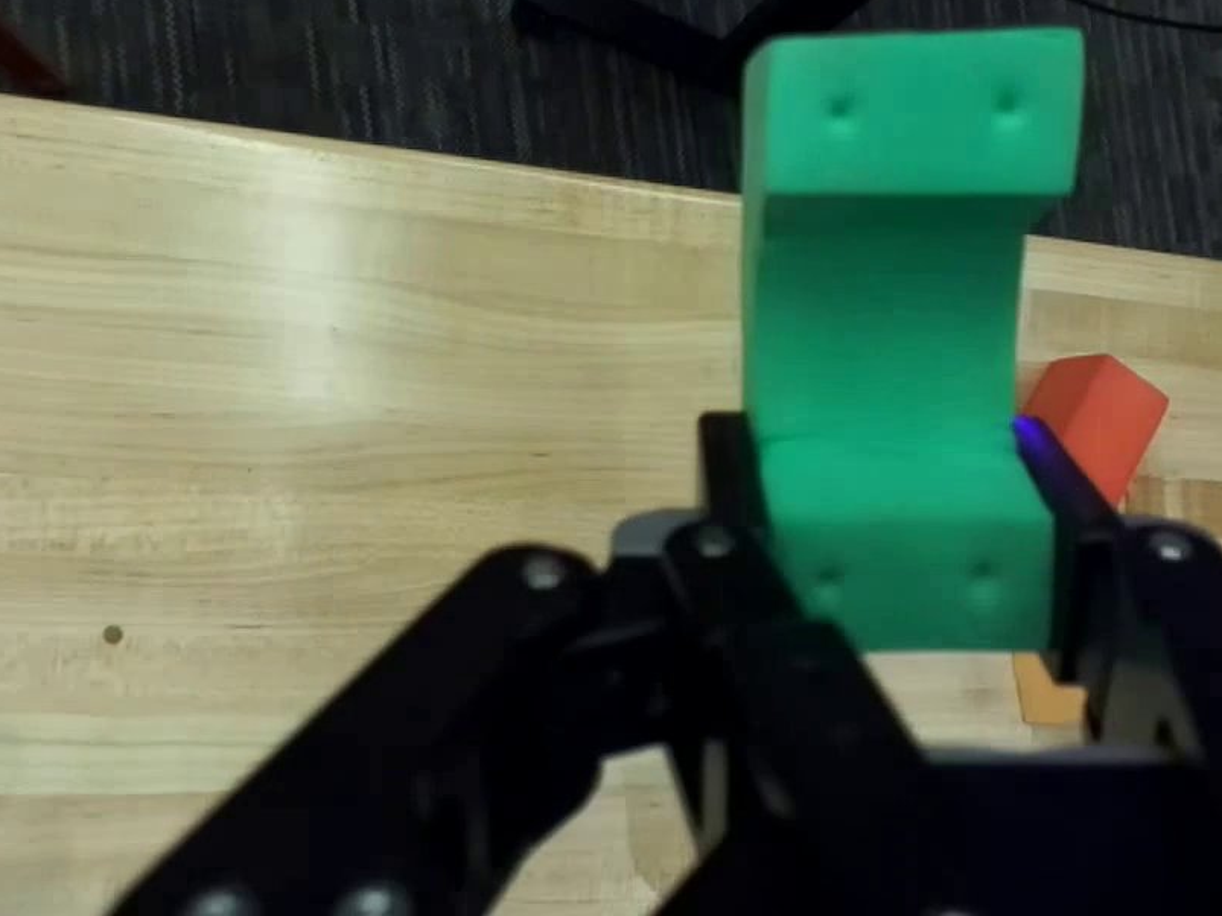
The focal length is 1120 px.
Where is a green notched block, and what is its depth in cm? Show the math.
Pixel: (907, 127)
Endpoints: (896, 648), (915, 33)
Span in pixels = sqrt((915 - 896)**2 + (648 - 33)**2) = 615 px
Physical span ~ 7.8 cm
Depth = focal length * physical span / span in pixels = 1120 * 7.8 / 615 = 14.2 cm
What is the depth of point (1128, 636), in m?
0.12
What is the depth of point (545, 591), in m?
0.11
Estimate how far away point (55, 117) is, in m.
0.39
